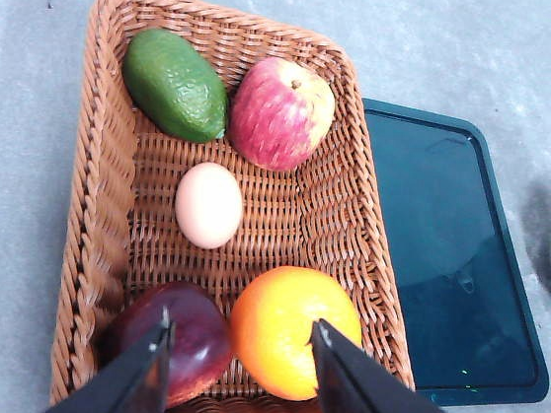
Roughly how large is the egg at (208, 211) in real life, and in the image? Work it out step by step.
Real size ≈ 5.7 cm
Opposite edges: (208, 163), (208, 248)
Size in the image = 248 - 163 = 85 px
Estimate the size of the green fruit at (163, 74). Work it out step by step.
Real size ≈ 8.4 cm
Opposite edges: (131, 40), (222, 135)
Size in the image = √((222 - 131)² + (135 - 40)²) = 132 px
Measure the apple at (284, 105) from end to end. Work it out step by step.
Real size ≈ 7.5 cm
Opposite edges: (255, 164), (303, 68)
Size in the image = √((303 - 255)² + (164 - 68)²) = 107 px
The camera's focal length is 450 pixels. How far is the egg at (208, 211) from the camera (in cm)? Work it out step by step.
Depth = focal length · real size / size in the image = 450 · 5.7 / 85 = 30.2 cm
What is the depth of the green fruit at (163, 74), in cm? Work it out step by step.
Depth = focal length · real size / size in the image = 450 · 8.4 / 132 = 28.6 cm
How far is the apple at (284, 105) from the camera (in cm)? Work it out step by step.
Depth = focal length · real size / size in the image = 450 · 7.5 / 107 = 31.5 cm
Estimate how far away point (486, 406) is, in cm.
35.5
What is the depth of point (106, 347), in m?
0.23
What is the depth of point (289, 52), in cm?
35.4
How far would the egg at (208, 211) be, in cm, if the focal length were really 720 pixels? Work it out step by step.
Depth = focal length · real size / size in the image = 720 · 5.7 / 85 = 48.3 cm
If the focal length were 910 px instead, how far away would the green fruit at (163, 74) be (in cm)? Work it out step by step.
Depth = focal length · real size / size in the image = 910 · 8.4 / 132 = 57.9 cm
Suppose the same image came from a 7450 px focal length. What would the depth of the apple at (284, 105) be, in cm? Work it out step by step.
Depth = focal length · real size / size in the image = 7450 · 7.5 / 107 = 522.2 cm
